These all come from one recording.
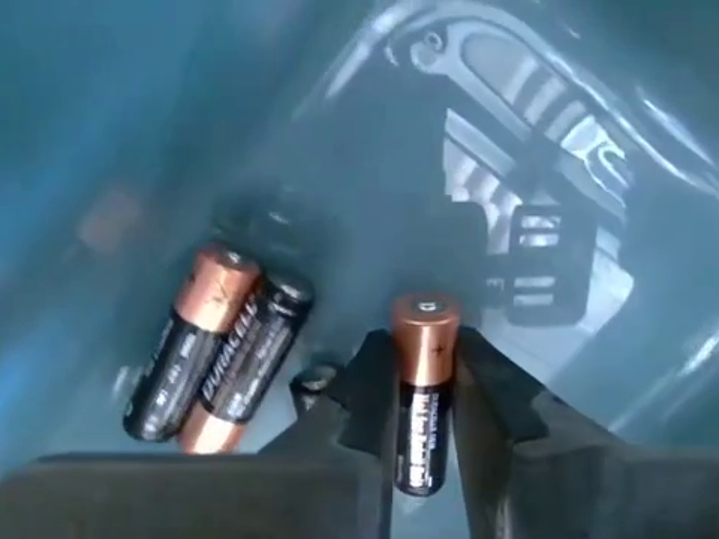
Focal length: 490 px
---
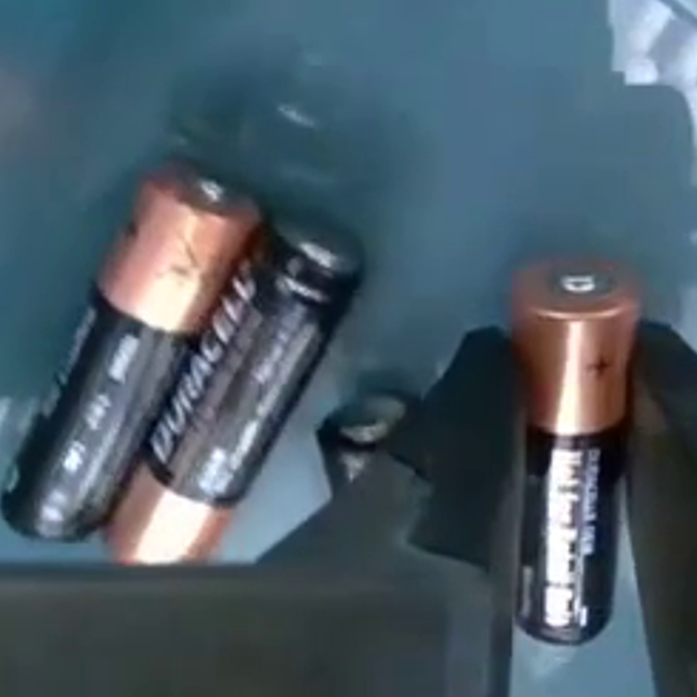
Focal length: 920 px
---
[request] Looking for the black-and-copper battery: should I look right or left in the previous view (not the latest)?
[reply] Left
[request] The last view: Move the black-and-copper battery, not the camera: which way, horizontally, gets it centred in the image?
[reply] Right
